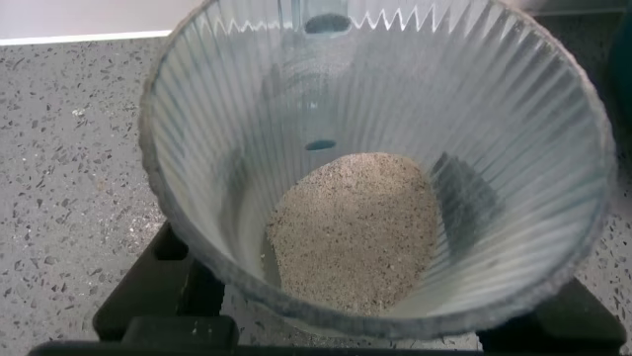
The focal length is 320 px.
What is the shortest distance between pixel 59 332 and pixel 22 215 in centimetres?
6.4

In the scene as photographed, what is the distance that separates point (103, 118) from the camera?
0.603 ft

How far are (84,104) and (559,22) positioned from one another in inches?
12.92

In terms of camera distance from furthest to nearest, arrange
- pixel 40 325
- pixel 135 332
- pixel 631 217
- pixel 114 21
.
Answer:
pixel 114 21
pixel 631 217
pixel 40 325
pixel 135 332

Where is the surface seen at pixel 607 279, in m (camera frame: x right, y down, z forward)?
(0.142, 0.049, 0.151)

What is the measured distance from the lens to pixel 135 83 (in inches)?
7.68

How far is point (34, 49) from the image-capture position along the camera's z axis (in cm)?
20.5

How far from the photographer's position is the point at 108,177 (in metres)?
0.168

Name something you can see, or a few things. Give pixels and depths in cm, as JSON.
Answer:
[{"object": "cup", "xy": [370, 168], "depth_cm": 16.7}]

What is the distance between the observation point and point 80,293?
0.142 metres

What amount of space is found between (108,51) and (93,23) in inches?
0.74

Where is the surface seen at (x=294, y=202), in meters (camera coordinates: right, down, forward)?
(-0.008, 0.013, 0.160)

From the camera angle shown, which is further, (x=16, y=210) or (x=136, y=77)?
(x=136, y=77)

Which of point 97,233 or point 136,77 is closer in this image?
point 97,233

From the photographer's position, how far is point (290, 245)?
152 millimetres

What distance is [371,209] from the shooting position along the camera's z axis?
0.160 meters

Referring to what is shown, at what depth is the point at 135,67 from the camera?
20.1cm

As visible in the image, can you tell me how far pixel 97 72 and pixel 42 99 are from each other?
34mm
